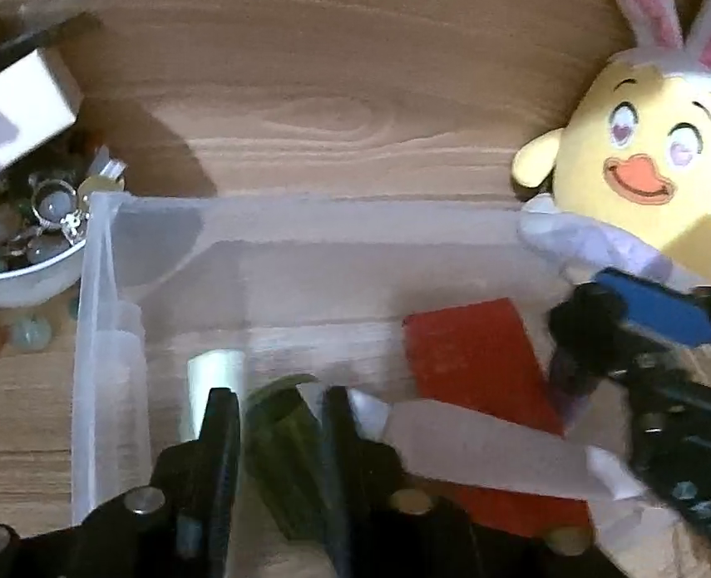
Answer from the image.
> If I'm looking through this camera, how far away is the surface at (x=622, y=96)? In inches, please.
11.1 inches
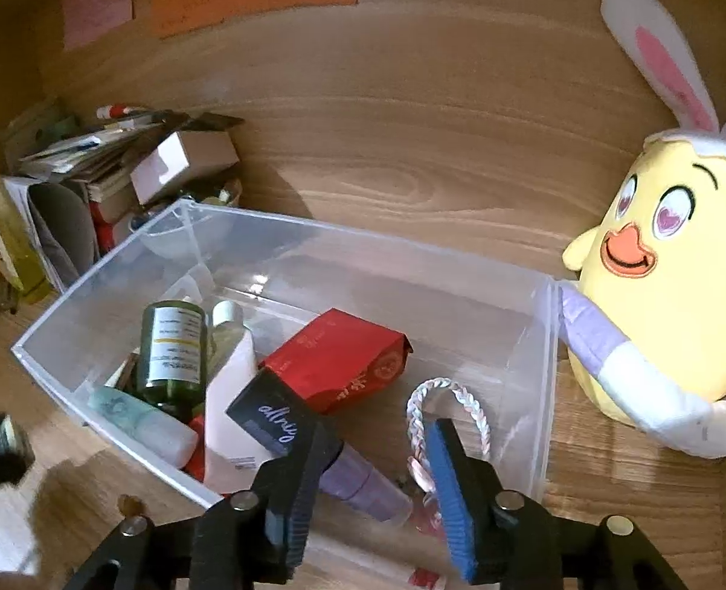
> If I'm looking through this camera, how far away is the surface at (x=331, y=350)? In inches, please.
7.7 inches
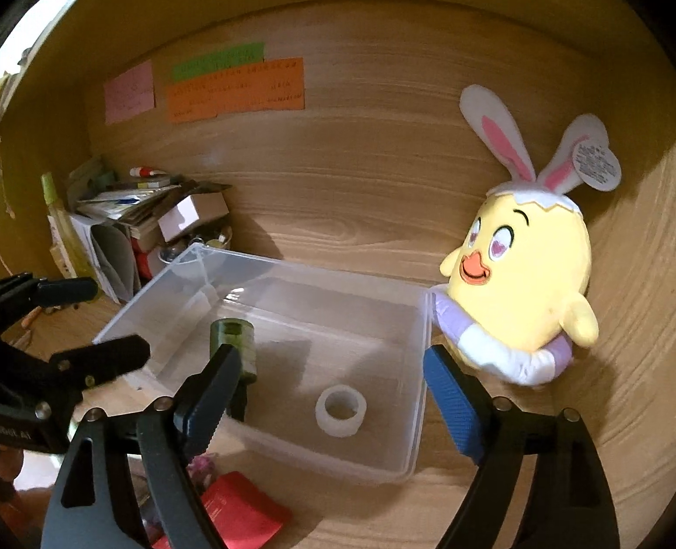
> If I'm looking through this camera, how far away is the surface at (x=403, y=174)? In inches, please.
11.2 inches
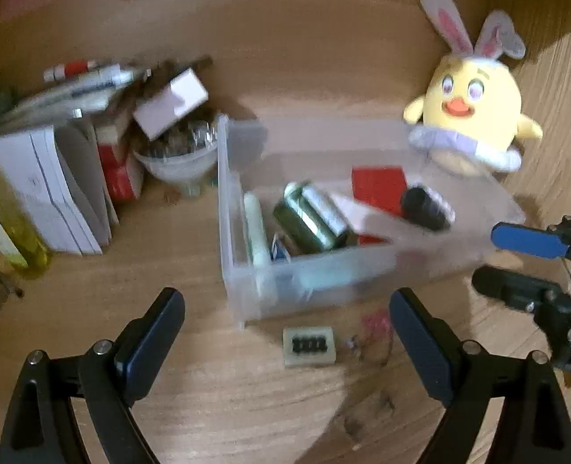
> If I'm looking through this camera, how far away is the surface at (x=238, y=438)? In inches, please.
5.4 inches
